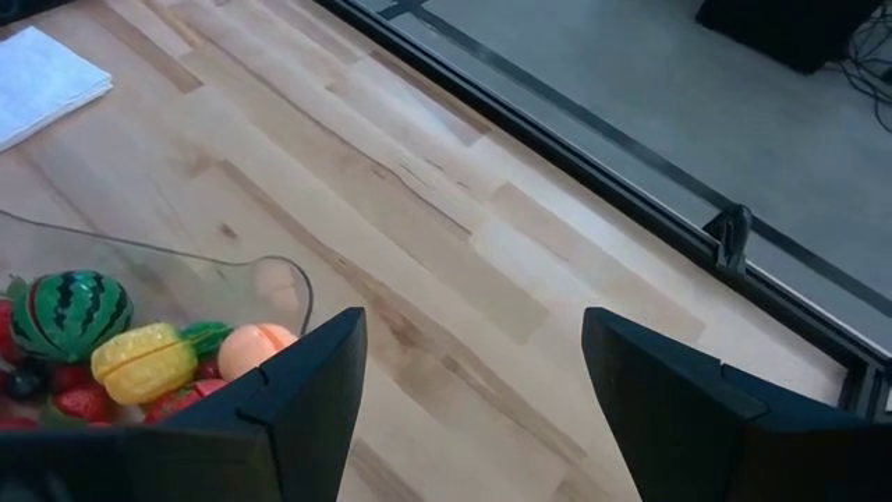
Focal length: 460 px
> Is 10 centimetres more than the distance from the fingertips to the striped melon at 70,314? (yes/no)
no
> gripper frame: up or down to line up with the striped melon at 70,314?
down
